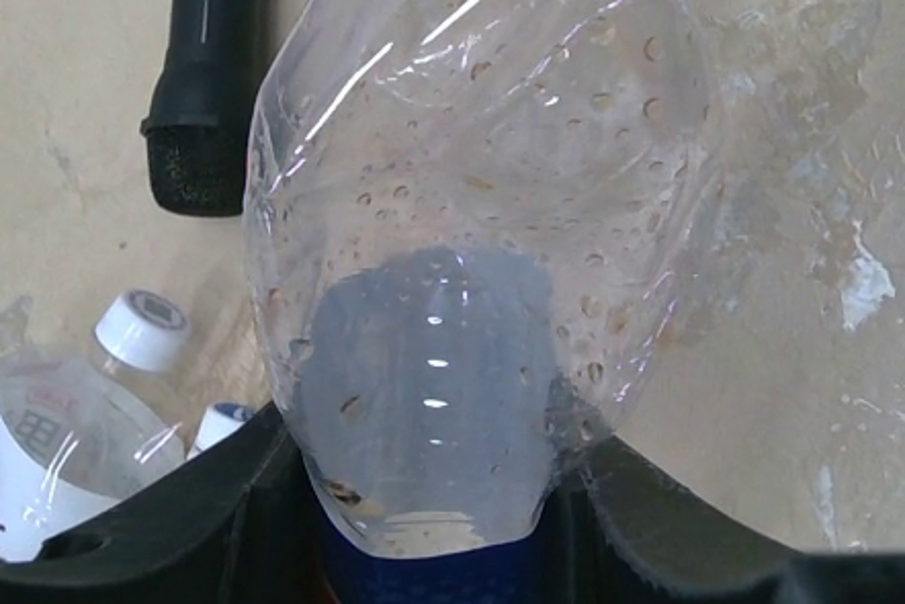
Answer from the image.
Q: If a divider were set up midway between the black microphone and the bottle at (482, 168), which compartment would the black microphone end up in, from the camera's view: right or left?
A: left
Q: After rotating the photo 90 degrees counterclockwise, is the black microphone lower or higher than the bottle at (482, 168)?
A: lower
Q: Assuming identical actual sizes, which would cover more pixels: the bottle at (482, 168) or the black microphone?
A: the bottle
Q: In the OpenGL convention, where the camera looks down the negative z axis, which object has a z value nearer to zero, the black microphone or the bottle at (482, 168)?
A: the bottle
